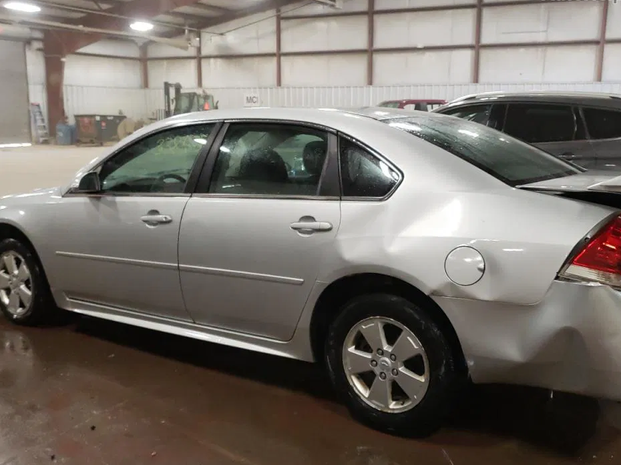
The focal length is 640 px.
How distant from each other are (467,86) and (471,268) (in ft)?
65.7

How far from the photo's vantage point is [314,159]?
300 cm

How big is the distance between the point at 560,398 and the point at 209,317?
5.99 ft

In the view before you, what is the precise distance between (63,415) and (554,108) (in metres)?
4.99

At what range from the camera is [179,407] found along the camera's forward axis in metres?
3.11

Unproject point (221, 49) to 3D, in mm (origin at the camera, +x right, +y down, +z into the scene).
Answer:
(-3729, -7692, 27425)

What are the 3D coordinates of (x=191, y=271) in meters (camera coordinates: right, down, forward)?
(-0.60, 0.20, 3.27)

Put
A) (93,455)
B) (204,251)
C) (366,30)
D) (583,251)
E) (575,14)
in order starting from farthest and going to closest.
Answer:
(366,30) > (575,14) > (204,251) > (93,455) > (583,251)

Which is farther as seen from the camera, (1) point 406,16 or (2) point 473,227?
(1) point 406,16

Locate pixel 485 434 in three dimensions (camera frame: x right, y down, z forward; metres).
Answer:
(0.77, 0.90, 2.78)

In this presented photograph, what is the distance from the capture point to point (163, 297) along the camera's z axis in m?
3.45

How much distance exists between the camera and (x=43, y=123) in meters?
26.8

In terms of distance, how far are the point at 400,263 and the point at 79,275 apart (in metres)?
2.16

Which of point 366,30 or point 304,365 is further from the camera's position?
point 366,30

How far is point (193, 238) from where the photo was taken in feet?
10.6

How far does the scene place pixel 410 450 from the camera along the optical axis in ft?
8.65

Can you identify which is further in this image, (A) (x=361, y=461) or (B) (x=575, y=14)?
(B) (x=575, y=14)

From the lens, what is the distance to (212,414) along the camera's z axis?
3035 millimetres

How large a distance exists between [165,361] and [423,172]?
6.44 ft

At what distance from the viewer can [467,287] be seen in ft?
7.91

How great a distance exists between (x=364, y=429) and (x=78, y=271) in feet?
6.55

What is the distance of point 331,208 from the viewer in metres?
2.82

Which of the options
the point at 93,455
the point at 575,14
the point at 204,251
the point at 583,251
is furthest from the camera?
the point at 575,14
